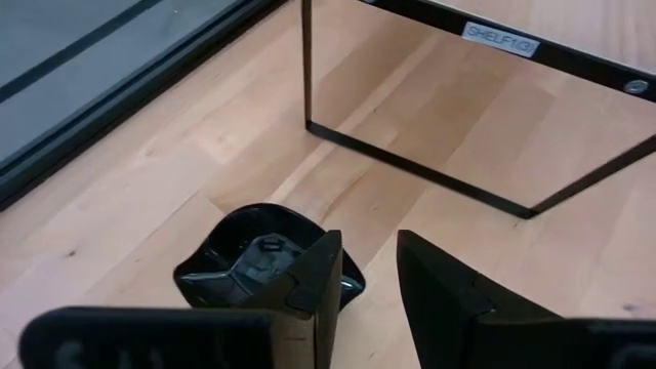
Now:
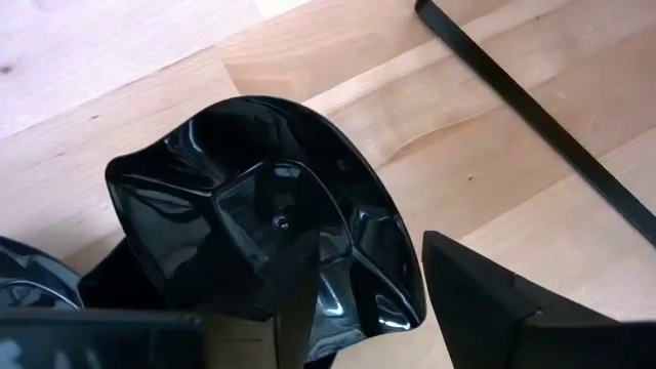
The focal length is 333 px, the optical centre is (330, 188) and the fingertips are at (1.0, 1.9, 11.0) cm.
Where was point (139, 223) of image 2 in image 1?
[201, 301]
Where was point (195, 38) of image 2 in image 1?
[185, 191]
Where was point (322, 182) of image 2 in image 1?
[292, 241]
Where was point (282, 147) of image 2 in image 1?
[263, 230]
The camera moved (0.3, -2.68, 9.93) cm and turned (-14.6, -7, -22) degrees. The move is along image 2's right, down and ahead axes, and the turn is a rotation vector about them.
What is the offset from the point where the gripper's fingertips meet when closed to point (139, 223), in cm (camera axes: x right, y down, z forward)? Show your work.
In image 1: (201, 301)
Lens distortion: small
With the camera's turn undone = (201, 301) rotated by (14.6, 7, 22) degrees = (234, 167)
Parallax in x = 234 − 139 = 95 px
Pixels from centre = 234 − 330 = -96 px
Depth = (focal length × move right − pixels from centre × move ahead) ÷ parallax = (333 × 0.3 − (-96) × 9.93) ÷ 95 = (99.9 − (-953.28)) ÷ 95 = 1053.18 ÷ 95 = 11.1 cm
Right of the camera = (x − centre x) × depth ÷ focal length = (139 − 330) × 11.1 ÷ 333 = -6.4 cm
Down from the camera = (y − centre y) × depth ÷ focal length = (223 − 188) × 11.1 ÷ 333 = 1.2 cm
From the fingertips = (right, down, depth) − fingertips = (-6.4, 1.2, 11.1) − (1.0, 1.9, 11.0) = (-7.4, -0.7, 0.1) cm
Would the fingertips close on that exact spot? no
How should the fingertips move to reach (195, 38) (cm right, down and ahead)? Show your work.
In image 1: (185, 191)
Lens distortion: small
With the camera's turn undone = (185, 191) rotated by (14.6, 7, 22) degrees = (250, 60)
Parallax in x = 250 − 195 = 55 px
Pixels from centre = 250 − 330 = -80 px
Depth = (focal length × move right − pixels from centre × move ahead) ÷ parallax = (333 × 0.3 − (-80) × 9.93) ÷ 55 = (99.9 − (-794.4)) ÷ 55 = 894.3 ÷ 55 = 16.3 cm
Right of the camera = (x − centre x) × depth ÷ focal length = (195 − 330) × 16.3 ÷ 333 = -6.6 cm
Down from the camera = (y − centre y) × depth ÷ focal length = (38 − 188) × 16.3 ÷ 333 = -7.3 cm
From the fingertips = (right, down, depth) − fingertips = (-6.6, -7.3, 16.3) − (1.0, 1.9, 11.0) = (-7.6, -9.2, 5.3) cm
Would the fingertips close on that exact spot? no
